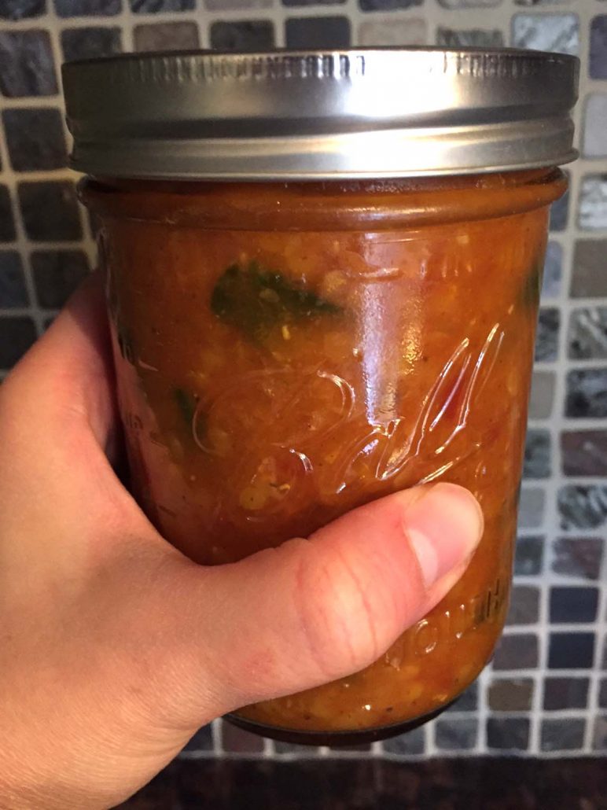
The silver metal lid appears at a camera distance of 21.2 centimetres.
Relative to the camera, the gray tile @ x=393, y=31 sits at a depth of 29.9 centimetres.
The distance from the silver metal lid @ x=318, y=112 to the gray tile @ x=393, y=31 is 9.8 centimetres.
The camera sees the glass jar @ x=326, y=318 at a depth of 22.5 centimetres.
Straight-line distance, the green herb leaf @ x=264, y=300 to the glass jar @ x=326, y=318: 1.2 centimetres.
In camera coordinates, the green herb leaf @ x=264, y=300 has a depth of 22.5 centimetres.
